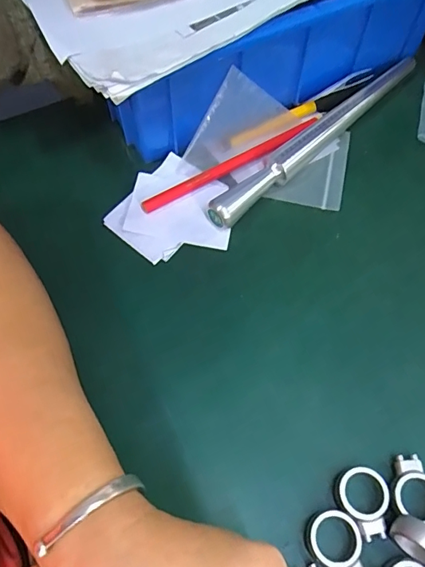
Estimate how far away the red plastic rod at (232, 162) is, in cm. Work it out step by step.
Edge pixels: (141, 208), (318, 120)
Real span ≈ 14.6 cm
Apparent span = √((318 − 141)² + (208 − 120)²) = 198 px
Focal length ≈ 450 px
Distance from the camera = focal length × real span ÷ apparent span = 450 × 14.6 ÷ 198 = 33.2 cm
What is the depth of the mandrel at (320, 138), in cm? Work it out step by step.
Edge pixels: (212, 221), (414, 60)
Real span ≈ 20.0 cm
Apparent span = √((414 − 212)² + (221 − 60)²) = 258 px
Distance from the camera = focal length × real span ÷ apparent span = 450 × 20.0 ÷ 258 = 34.9 cm
